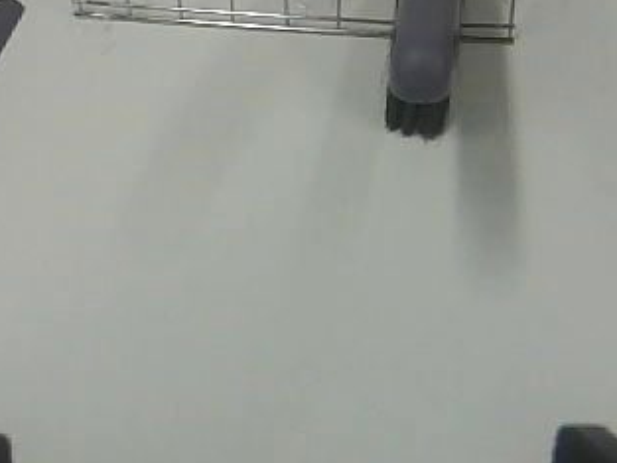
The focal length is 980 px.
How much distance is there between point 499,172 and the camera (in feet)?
1.800

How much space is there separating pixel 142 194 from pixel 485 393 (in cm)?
21.9

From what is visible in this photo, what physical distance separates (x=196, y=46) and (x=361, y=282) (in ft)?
0.779

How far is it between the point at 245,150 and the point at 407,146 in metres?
0.093

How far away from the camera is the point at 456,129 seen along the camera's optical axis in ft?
1.892

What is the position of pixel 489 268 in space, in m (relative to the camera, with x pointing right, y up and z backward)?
(0.090, -0.019, -0.495)

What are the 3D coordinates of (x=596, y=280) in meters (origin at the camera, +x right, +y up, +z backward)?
(0.140, -0.024, -0.488)

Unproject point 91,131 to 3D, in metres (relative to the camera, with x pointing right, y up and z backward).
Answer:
(-0.129, 0.060, -0.585)

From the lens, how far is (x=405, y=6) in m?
0.450

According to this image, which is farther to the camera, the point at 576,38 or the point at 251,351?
the point at 576,38

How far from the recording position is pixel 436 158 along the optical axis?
558 mm

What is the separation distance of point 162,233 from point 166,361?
8.7 cm

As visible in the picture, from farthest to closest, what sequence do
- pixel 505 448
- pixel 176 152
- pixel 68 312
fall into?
pixel 176 152
pixel 68 312
pixel 505 448

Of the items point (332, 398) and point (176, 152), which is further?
point (176, 152)

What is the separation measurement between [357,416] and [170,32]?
33.4 cm

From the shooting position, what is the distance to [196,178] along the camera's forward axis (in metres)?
0.552

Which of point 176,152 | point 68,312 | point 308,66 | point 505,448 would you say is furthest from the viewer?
point 308,66

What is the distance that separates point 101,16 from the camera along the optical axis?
678 mm

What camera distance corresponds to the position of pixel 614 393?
44.0 centimetres

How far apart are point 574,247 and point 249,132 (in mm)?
197

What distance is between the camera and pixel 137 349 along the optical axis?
46.3 centimetres

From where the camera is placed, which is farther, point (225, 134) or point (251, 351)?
point (225, 134)

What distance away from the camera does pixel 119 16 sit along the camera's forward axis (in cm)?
67.6
